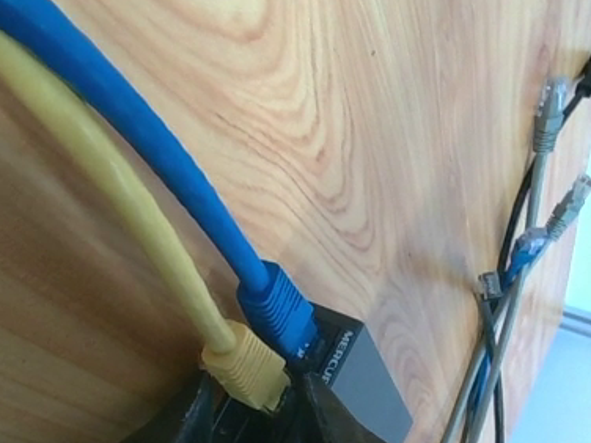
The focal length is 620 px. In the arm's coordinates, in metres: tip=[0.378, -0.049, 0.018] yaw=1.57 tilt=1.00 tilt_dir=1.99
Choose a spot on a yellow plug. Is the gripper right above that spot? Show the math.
Yellow plug: at (250, 373)
Going straight down, the gripper lands at: (254, 395)
Error right in the image ≈ -0.008 m
Error up in the image ≈ 0.013 m
Image right, in the arm's axes = (cos(yaw), sin(yaw)) = (cos(1.57), sin(1.57)) = (0.001, 1.000)
Image up, in the arm's axes = (-sin(yaw), cos(yaw)) = (-1.000, 0.001)
Move = error right · image right + error up · image up = -0.008 · (0.001, 1.000) + 0.013 · (-1.000, 0.001) = (-0.013, -0.008) m
New position = tip + move = (0.378, -0.049) + (-0.013, -0.008) = (0.365, -0.057) m
Distance to move = √((-0.013)² + (-0.008)²) = 0.015 m
Lined up (within 0.02 m)? 0.015 < 0.02, so yes
